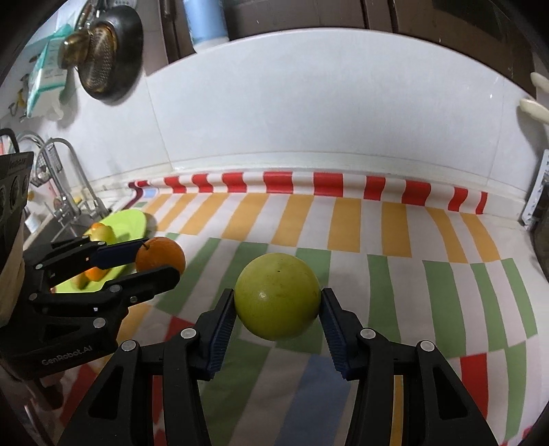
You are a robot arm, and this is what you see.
From the point of view of a person staring straight into this camera, is the orange located at [159, 251] toward their left or right?
right
If the arm was aimed at the orange located at [159, 251] but stopped at the green apple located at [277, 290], on which side of its target did it miss, right or left?
right
